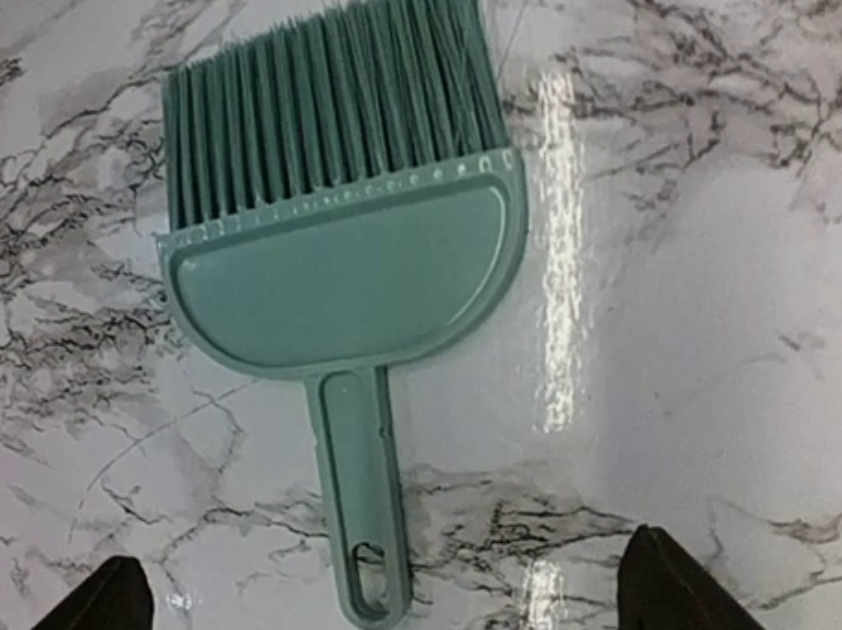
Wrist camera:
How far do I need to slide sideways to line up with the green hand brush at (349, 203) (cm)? Left by 0.3 centimeters
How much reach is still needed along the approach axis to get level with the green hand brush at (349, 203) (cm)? 11.4 centimeters
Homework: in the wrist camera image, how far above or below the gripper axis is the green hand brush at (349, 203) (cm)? Up by 2.4 centimeters
